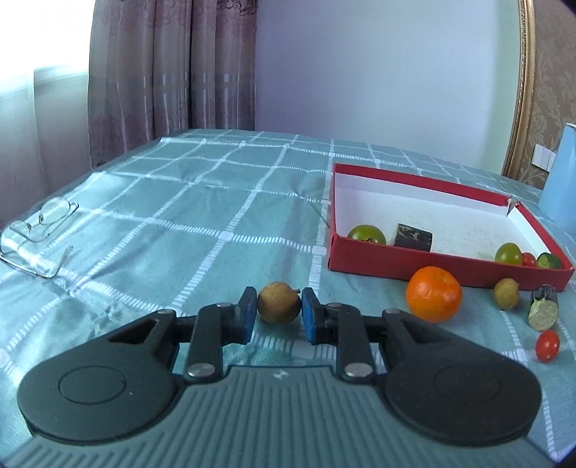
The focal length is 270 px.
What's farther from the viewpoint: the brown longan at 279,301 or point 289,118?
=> point 289,118
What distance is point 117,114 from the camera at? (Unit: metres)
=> 0.696
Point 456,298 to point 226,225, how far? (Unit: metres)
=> 0.215
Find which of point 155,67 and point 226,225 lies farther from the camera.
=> point 155,67
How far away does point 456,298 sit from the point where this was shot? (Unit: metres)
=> 0.153
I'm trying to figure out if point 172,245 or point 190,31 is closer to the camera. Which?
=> point 172,245
